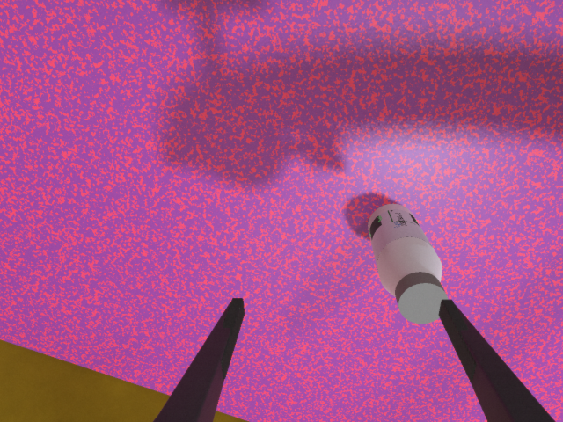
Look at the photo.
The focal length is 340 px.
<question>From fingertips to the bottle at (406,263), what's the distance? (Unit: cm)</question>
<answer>8.8 centimetres</answer>
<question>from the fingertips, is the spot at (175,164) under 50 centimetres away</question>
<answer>Yes</answer>
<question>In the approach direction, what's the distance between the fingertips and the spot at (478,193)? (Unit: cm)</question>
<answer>16.6 centimetres</answer>
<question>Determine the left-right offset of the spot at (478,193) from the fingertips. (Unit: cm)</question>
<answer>Right: 13.4 centimetres</answer>
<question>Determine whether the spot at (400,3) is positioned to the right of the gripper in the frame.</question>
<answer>Yes</answer>
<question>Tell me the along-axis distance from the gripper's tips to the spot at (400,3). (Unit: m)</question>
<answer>0.176 metres</answer>
